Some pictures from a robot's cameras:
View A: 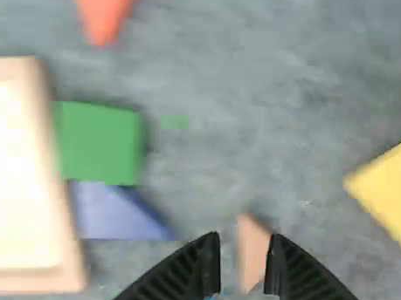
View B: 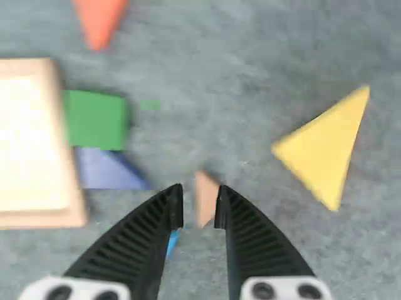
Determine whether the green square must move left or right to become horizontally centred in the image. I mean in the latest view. Right.
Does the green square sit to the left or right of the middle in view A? Left.
